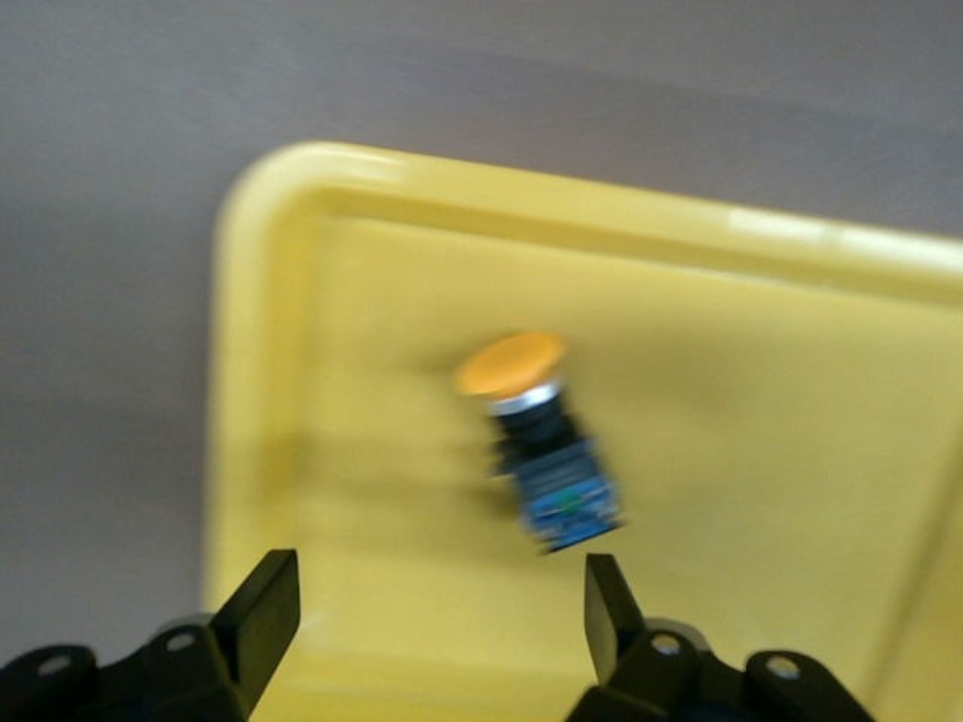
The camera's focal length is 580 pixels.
left-right and up-down from the tool axis to the rigid orange-capped button ... 0.9 inches right / 2.2 inches up
the rigid orange-capped button observed depth ... 8.2 inches
